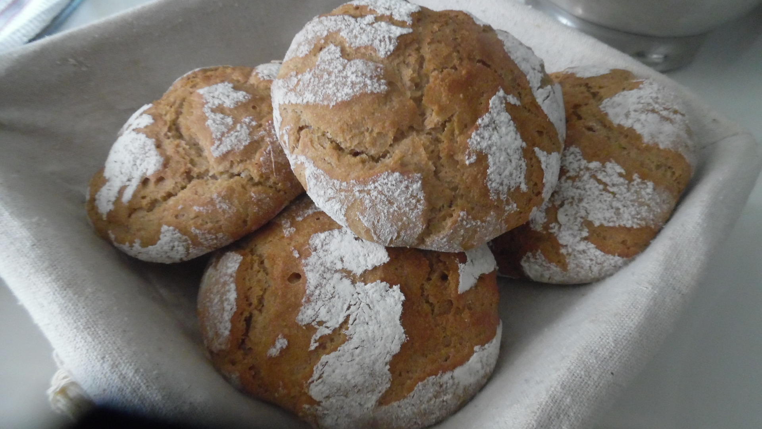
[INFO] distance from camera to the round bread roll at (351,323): 18.5 cm
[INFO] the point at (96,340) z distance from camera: 15.5 cm
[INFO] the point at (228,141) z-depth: 19.9 cm
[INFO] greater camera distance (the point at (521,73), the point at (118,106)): the point at (118,106)
